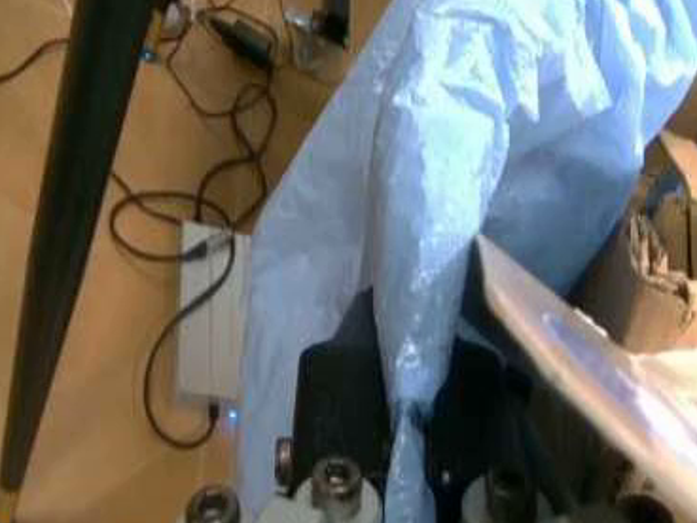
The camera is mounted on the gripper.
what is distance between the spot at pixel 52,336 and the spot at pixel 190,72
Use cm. 80.0 cm
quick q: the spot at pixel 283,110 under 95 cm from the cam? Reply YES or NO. NO
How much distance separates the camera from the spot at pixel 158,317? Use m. 0.947 m
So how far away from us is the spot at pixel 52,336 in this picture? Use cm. 52.1 cm
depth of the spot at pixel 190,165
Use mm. 1131 mm
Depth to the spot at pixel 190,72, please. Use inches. 49.1 in
